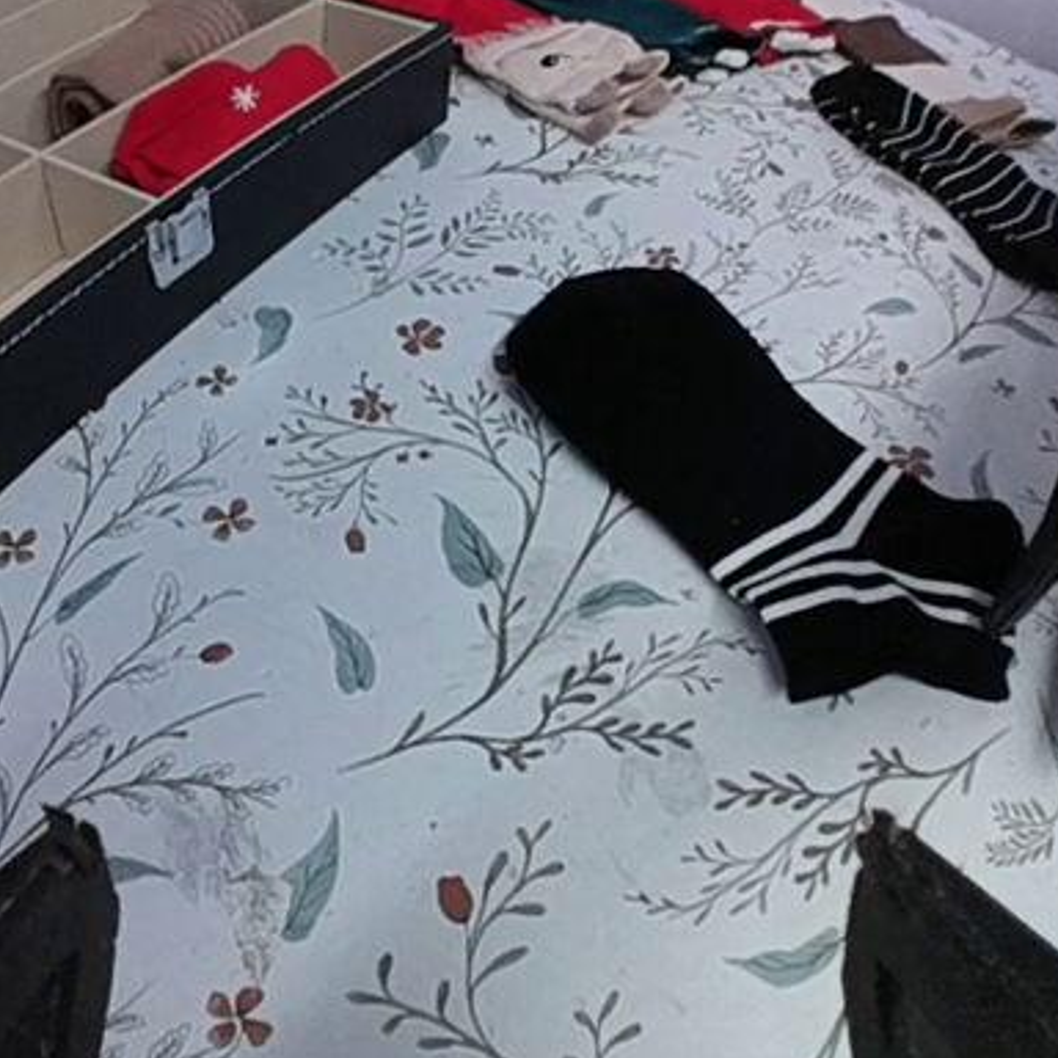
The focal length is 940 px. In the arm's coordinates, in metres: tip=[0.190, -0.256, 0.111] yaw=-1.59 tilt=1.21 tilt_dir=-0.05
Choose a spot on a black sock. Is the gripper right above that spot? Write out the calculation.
Black sock: pixel (872, 577)
Spot straight below the gripper: (430, 1012)
Offset right in the picture ≈ 0.120 m
Offset up in the picture ≈ 0.109 m
Picture right, in the arm's axes = (cos(yaw), sin(yaw)) = (cos(-1.59), sin(-1.59)) = (-0.019, -1.000)
Picture up, in the arm's axes = (-sin(yaw), cos(yaw)) = (1.000, -0.019)
Move = offset right · picture right + offset up · picture up = 0.120 · (-0.019, -1.000) + 0.109 · (1.000, -0.019) = (0.107, -0.122) m
Target = tip + move = (0.190, -0.256) + (0.107, -0.122) = (0.297, -0.378) m
Length of the move = √(0.107² + (-0.122)²) = 0.162 m
Lined up (within 0.02 m)? 0.162 ≥ 0.02, so no
